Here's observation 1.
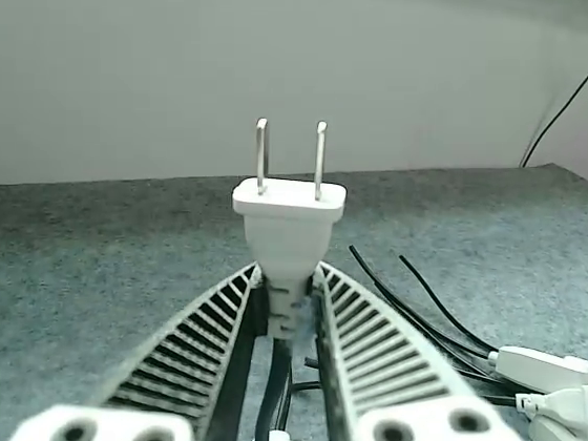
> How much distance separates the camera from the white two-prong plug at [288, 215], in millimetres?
The white two-prong plug at [288, 215] sits about 106 mm away.
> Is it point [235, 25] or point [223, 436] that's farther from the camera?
My answer is point [235, 25].
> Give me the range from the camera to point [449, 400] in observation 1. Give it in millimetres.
Depth: 79 mm.
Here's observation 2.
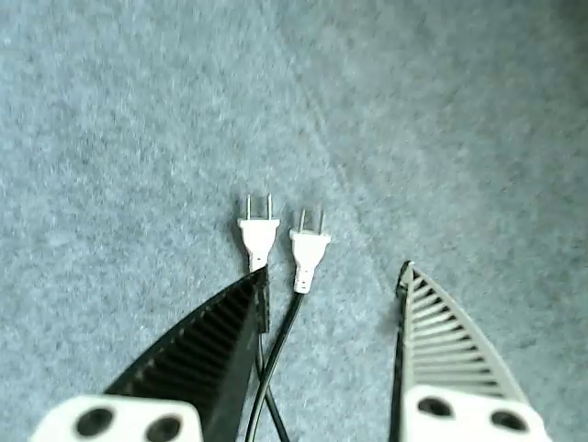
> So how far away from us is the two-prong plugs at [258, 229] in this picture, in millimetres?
Somewhere near 242 mm.
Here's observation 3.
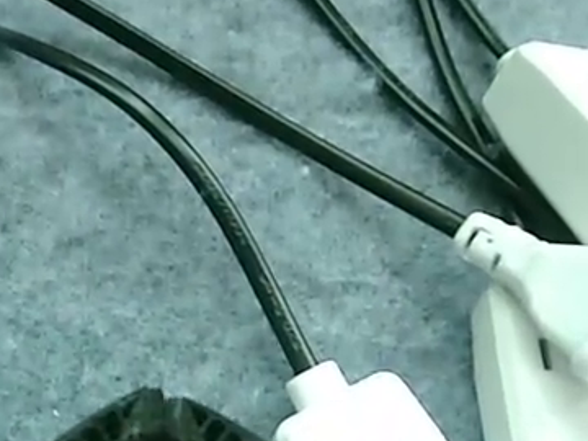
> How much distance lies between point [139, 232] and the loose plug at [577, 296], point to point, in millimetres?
Close to 95 mm.
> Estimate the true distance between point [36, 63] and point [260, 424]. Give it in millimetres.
Estimated: 111 mm.
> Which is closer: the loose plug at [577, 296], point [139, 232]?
Pretty sure it's the loose plug at [577, 296].
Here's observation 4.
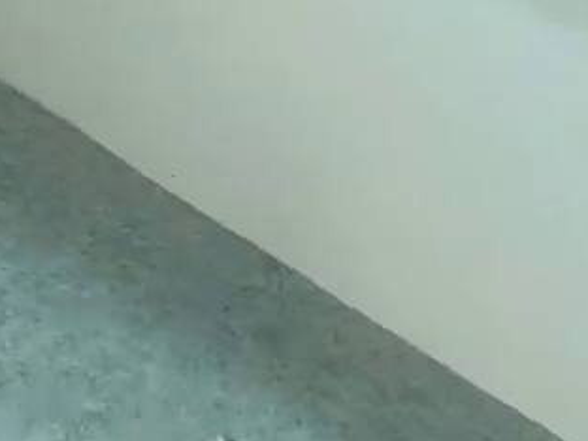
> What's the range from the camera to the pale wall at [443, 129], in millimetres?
Approximately 437 mm.
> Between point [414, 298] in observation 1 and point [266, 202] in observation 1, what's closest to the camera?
Point [266, 202] in observation 1 sits closer.
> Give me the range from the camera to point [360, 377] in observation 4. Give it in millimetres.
The camera is 446 mm from point [360, 377] in observation 4.
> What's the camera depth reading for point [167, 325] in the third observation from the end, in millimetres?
253 mm, roughly.
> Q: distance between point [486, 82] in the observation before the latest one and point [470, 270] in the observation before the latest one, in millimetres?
Roughly 52 mm in a straight line.
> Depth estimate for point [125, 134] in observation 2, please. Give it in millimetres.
Maybe 240 mm.
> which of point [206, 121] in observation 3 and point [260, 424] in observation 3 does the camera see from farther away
The more distant is point [206, 121] in observation 3.
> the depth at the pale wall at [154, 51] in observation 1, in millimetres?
Somewhere near 416 mm.
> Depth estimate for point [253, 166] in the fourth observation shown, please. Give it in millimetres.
About 514 mm.
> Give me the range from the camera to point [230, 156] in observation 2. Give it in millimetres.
249 mm.
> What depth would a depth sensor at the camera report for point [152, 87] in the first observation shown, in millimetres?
I'd say 431 mm.
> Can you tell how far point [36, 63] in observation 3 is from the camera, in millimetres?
It's 192 mm away.
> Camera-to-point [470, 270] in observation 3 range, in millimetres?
About 176 mm.
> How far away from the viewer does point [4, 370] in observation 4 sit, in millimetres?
Somewhere near 380 mm.
